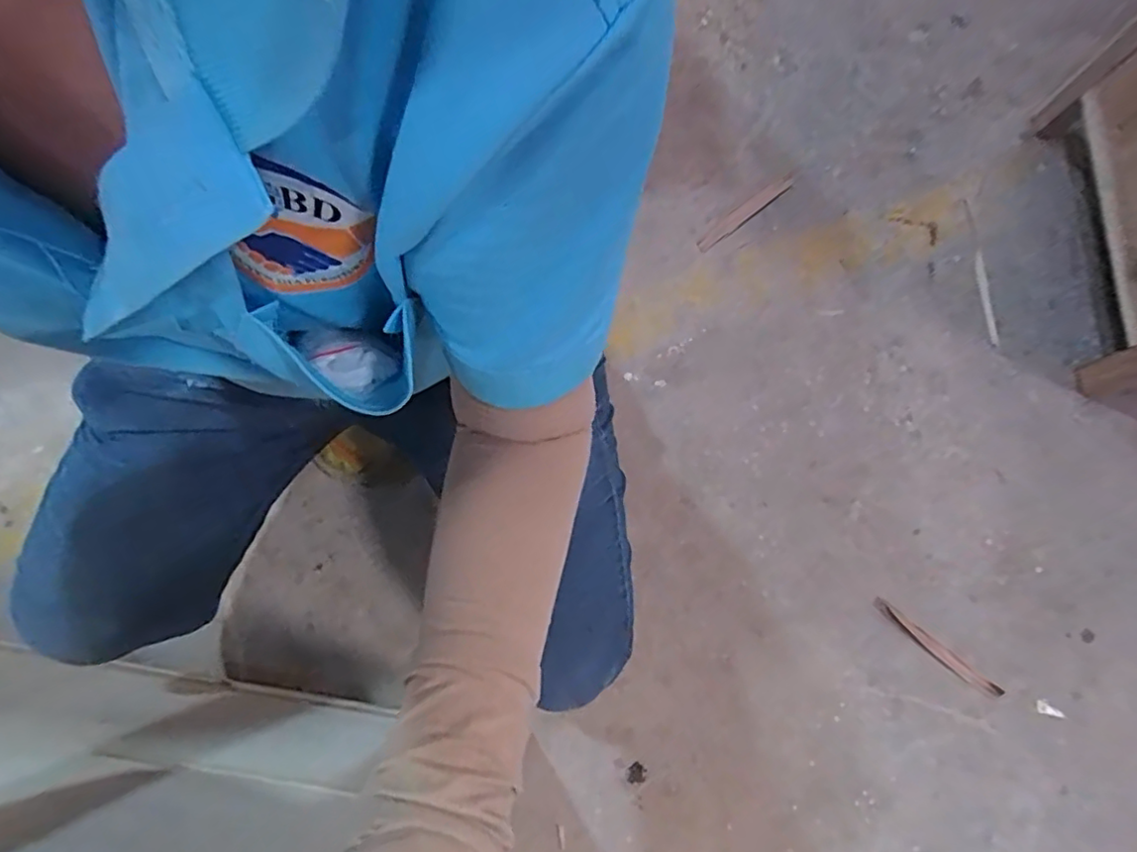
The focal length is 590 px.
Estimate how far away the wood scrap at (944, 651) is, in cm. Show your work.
Edge pixels: (875, 601), (1000, 696)
True span ≈ 20.9 cm
Span in pixels = √((1000 − 875)² + (696 − 601)²) = 157 px
Depth = focal length × true span / span in pixels = 590 × 20.9 / 157 = 78.5 cm
